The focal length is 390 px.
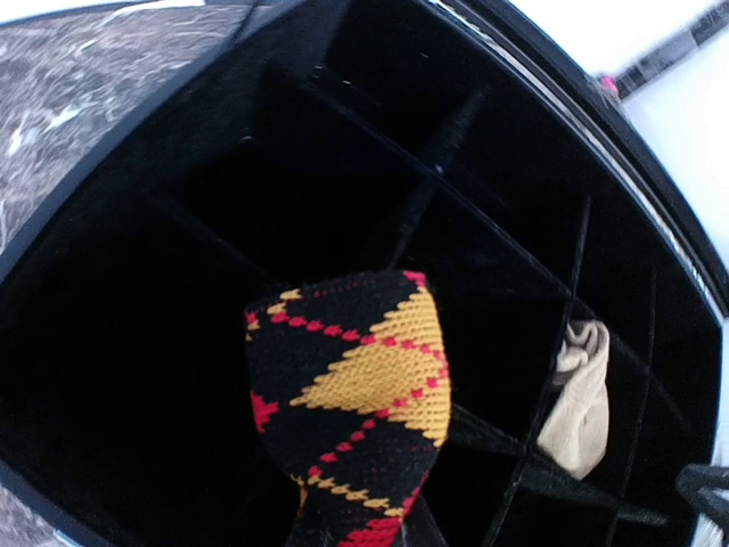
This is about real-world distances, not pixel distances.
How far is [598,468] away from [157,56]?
32.6cm

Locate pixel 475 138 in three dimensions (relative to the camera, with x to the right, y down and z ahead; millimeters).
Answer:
(68, -77, 205)

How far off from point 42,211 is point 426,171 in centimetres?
13.0

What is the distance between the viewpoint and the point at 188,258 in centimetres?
12.0

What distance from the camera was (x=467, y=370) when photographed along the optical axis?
177 mm

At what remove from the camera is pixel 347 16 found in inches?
6.98

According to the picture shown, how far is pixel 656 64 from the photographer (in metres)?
0.400

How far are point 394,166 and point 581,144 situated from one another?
10.9 centimetres

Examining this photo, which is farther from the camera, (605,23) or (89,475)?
(605,23)

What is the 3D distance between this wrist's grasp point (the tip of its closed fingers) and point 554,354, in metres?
0.101

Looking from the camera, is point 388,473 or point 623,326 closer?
point 388,473

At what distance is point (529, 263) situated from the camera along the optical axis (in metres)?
0.159

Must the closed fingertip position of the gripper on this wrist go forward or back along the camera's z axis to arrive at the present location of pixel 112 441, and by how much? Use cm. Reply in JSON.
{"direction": "forward", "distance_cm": 3.0}

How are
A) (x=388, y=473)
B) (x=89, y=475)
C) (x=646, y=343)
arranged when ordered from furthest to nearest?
(x=646, y=343) → (x=89, y=475) → (x=388, y=473)

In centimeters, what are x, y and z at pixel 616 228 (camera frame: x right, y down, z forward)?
(15.7, -2.8, 19.7)

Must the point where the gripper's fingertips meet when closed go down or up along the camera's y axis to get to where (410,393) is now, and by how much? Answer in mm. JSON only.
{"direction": "up", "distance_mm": 32}

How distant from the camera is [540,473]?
0.135 meters

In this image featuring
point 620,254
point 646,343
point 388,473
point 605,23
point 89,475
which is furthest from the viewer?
point 605,23

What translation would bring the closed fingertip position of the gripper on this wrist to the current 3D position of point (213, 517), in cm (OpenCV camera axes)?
(-5.9, 4.3, 3.7)

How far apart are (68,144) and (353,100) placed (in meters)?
0.158

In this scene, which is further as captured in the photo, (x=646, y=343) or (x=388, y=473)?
(x=646, y=343)

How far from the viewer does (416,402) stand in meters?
0.068

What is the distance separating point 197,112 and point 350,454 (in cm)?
11.0

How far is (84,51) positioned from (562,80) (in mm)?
262

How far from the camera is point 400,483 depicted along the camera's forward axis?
2.62 inches

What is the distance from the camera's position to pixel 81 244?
0.093 meters

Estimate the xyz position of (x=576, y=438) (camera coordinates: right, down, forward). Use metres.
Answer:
(0.096, 0.070, 0.140)
